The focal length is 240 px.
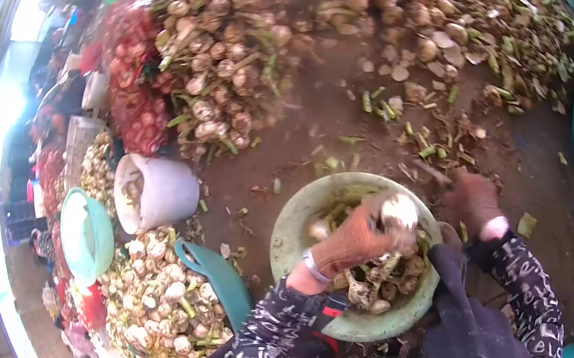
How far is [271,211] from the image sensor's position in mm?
653

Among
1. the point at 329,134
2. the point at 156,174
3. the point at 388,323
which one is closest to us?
the point at 388,323

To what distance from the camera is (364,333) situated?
418 millimetres

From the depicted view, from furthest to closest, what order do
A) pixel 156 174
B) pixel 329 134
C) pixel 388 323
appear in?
pixel 156 174
pixel 329 134
pixel 388 323

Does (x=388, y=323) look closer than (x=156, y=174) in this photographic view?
Yes

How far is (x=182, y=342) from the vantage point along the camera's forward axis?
0.468 meters

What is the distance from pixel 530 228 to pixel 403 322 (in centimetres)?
36.6

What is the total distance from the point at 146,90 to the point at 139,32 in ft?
0.742

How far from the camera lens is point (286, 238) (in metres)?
0.518

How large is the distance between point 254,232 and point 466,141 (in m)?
0.599

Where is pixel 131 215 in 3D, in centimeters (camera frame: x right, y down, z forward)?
(-55.6, 11.8, 72.0)

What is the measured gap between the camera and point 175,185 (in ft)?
2.258

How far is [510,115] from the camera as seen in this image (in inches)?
13.59

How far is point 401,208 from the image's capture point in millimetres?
266

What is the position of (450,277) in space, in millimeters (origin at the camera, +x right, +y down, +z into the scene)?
(191, 117, 219)

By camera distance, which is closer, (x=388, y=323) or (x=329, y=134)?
(x=388, y=323)

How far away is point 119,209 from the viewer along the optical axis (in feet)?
2.250

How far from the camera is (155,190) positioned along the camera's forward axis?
62.3 centimetres

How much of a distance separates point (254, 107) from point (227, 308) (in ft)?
1.654

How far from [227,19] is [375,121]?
0.419 metres

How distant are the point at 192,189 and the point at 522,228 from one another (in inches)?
36.93

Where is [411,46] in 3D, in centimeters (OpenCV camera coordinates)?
(27.2, -31.2, 43.7)
